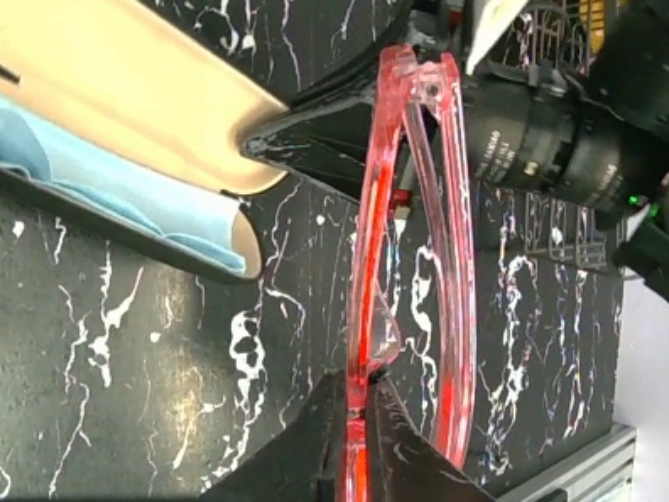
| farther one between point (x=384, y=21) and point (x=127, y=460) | point (x=384, y=21) |
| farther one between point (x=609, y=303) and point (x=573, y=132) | point (x=609, y=303) |
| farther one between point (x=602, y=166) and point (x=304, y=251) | point (x=304, y=251) |
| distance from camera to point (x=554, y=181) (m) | 0.32 |
